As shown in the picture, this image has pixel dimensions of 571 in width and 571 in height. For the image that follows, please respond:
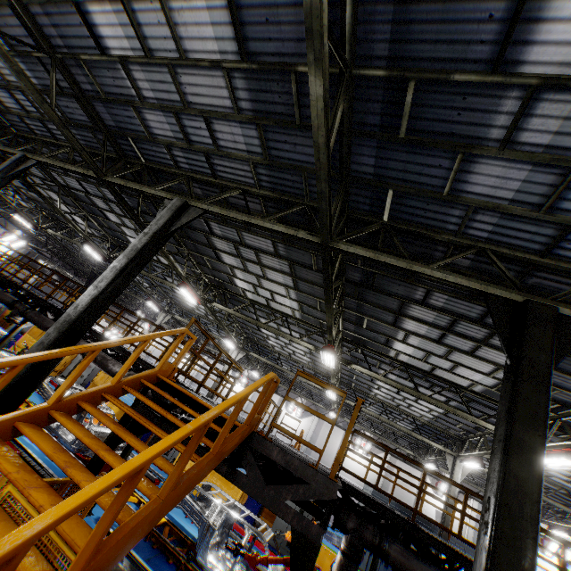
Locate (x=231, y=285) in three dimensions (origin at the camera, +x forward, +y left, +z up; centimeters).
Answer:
(1462, 276, -2)

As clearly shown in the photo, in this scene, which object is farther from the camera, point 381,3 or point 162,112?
point 162,112

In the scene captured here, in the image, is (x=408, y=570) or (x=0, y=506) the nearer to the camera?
(x=0, y=506)

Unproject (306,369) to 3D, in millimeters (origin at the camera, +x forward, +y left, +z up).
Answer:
(21688, -1593, -6405)

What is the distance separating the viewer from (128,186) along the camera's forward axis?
8.39 meters

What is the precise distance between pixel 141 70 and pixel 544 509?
34.5 m

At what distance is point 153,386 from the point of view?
16.6ft

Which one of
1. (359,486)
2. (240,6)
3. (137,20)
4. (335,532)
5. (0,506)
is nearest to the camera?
(0,506)

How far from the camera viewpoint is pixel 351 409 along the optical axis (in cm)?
2512

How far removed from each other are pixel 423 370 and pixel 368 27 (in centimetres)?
1138

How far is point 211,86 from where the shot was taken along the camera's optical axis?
18.7 ft

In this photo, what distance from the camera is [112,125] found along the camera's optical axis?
837 cm

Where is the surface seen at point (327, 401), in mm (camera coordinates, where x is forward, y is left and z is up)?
(28078, -4168, -11363)

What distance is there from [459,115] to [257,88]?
3452mm

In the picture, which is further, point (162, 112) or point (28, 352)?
point (162, 112)

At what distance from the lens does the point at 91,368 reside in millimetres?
20531

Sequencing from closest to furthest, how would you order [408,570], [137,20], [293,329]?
[137,20] → [408,570] → [293,329]

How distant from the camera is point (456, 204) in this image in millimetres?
5250

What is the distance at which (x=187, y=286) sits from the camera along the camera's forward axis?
45.5 feet

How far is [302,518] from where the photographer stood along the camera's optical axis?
168 inches

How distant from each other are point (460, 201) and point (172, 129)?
686 centimetres

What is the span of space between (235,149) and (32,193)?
19.5 meters

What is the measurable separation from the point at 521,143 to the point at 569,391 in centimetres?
799
